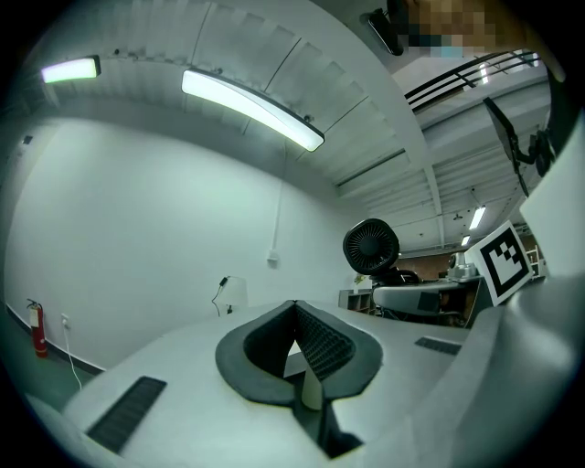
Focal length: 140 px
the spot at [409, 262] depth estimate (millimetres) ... 5431
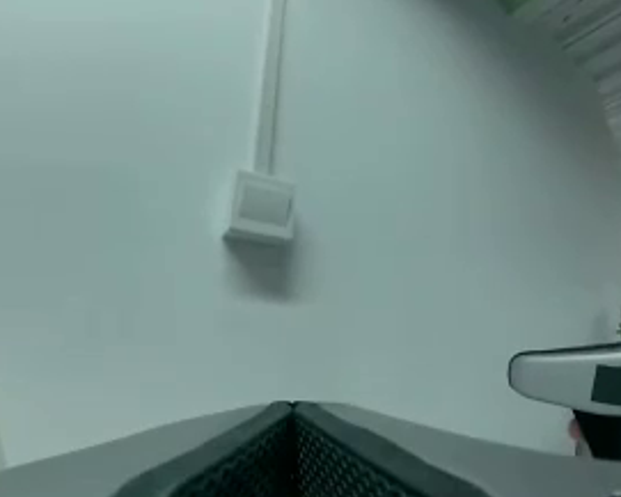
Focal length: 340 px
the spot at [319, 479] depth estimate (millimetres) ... 93
